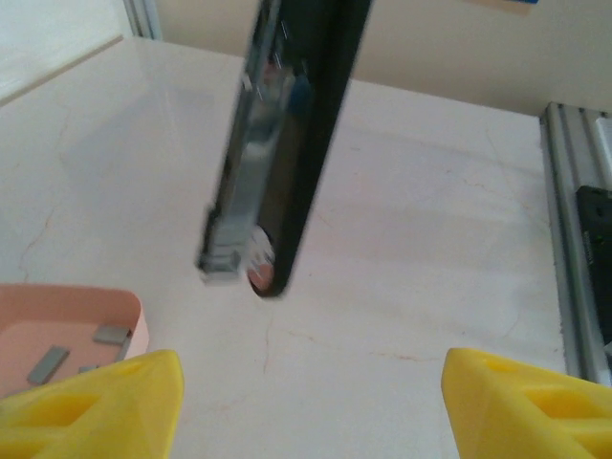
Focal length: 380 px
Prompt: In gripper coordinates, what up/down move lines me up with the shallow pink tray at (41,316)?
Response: Down by 11.9 centimetres

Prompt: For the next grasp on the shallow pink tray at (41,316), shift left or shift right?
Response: Left

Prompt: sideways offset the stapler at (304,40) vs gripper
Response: Left by 0.3 centimetres

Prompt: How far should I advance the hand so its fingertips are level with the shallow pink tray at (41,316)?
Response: 16.6 centimetres

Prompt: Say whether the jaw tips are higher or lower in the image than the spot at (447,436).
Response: Higher

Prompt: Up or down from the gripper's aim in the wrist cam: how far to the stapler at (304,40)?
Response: Up by 7.5 centimetres

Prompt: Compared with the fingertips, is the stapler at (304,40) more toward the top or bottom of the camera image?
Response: Top

